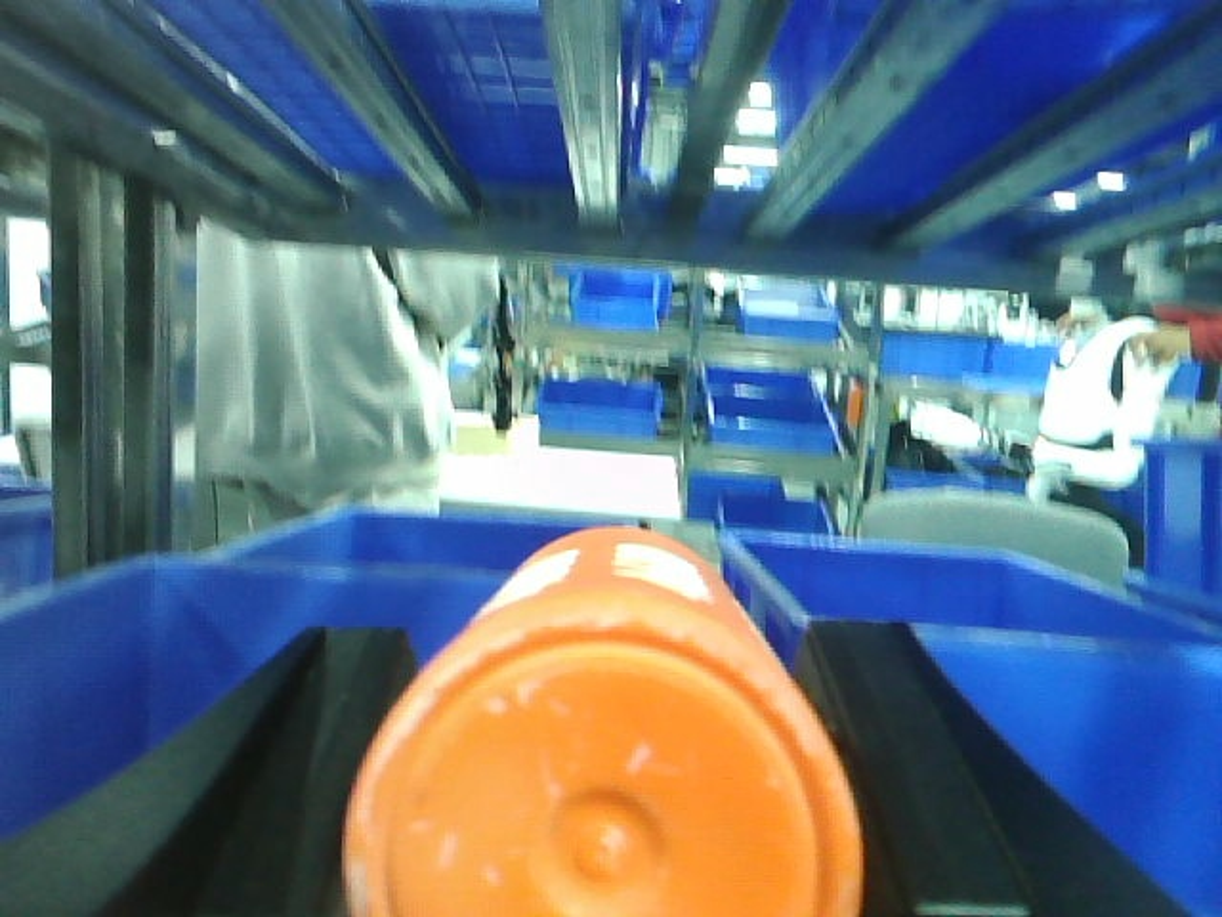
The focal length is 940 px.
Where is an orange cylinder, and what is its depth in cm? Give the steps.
Pixel: (602, 784)
Endpoints: (382, 722), (821, 722)
Apparent size = 821 - 382 = 439 px
Actual size ~ 4.3 cm
Depth = focal length * actual size / apparent size = 940 * 4.3 / 439 = 9.2 cm
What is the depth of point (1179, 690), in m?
0.602
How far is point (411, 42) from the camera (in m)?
0.600
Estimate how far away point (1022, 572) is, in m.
0.995
